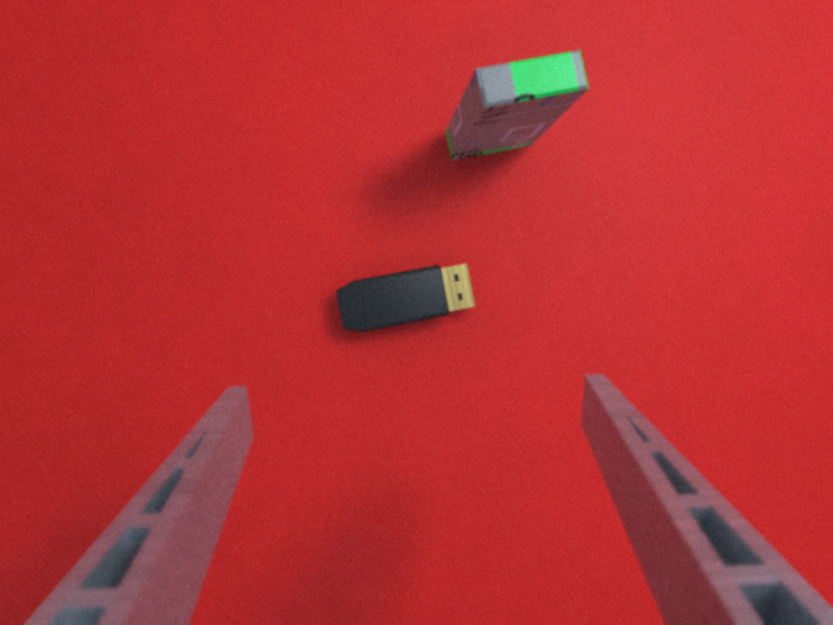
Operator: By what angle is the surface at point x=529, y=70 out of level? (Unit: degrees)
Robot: 0
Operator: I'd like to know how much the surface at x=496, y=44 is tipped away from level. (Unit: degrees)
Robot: 0
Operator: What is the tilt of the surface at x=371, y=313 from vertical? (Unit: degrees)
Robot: 90
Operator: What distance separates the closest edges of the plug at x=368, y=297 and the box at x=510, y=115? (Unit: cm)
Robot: 3.5
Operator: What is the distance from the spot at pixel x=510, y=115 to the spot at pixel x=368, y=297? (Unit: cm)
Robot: 6.9
